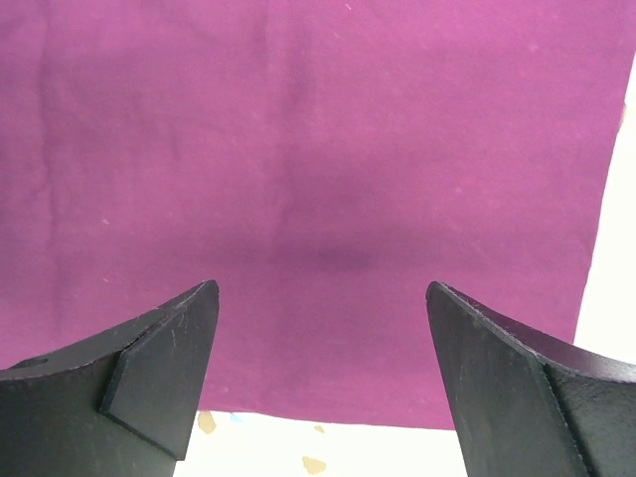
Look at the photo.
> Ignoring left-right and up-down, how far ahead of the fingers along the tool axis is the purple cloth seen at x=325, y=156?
About 91 millimetres.
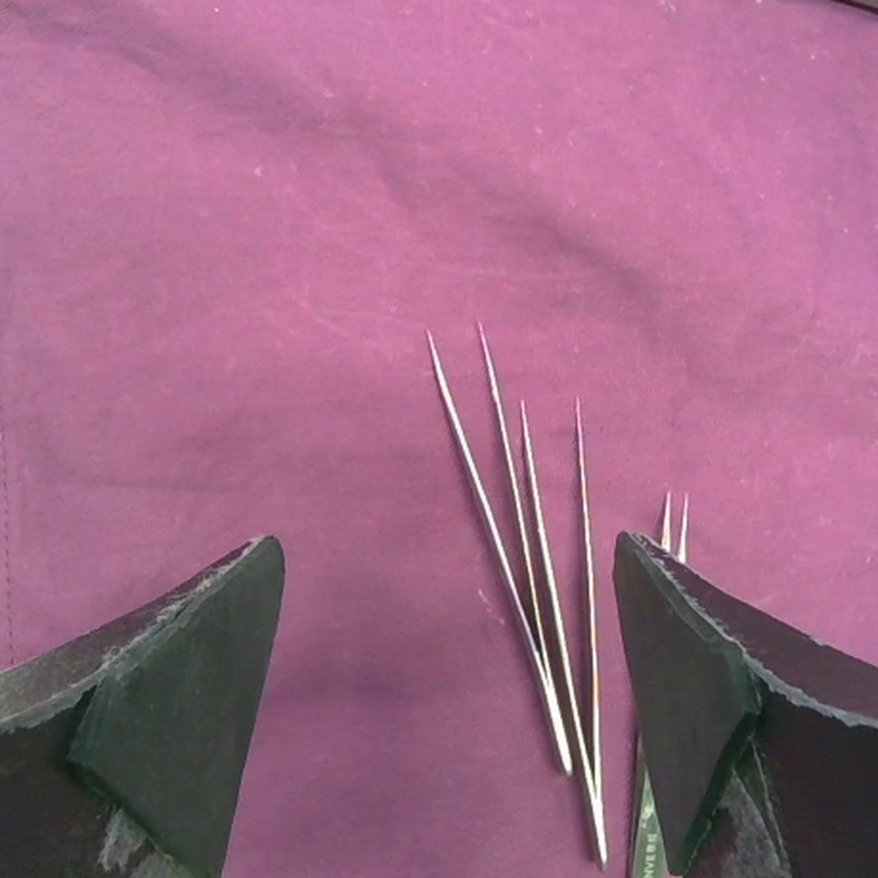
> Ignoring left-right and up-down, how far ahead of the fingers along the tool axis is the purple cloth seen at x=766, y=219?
About 135 millimetres.
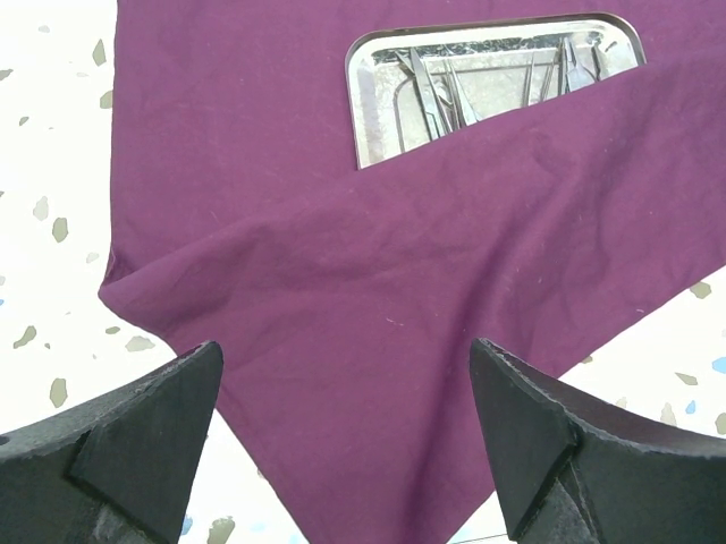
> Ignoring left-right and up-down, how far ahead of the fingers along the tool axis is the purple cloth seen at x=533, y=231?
About 164 millimetres.
